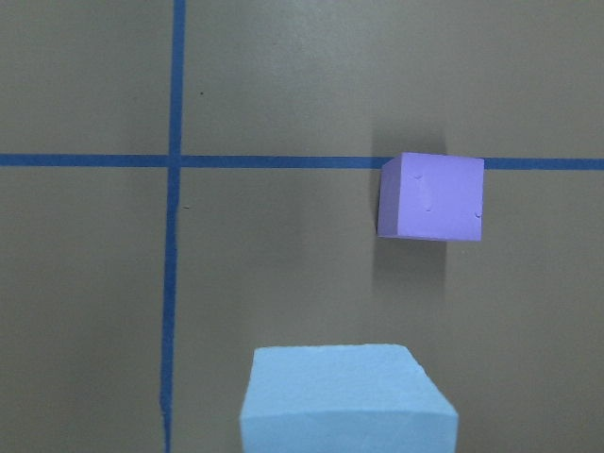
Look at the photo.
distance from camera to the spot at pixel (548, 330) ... 15 inches
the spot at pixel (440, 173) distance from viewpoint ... 12 inches
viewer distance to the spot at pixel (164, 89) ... 14 inches
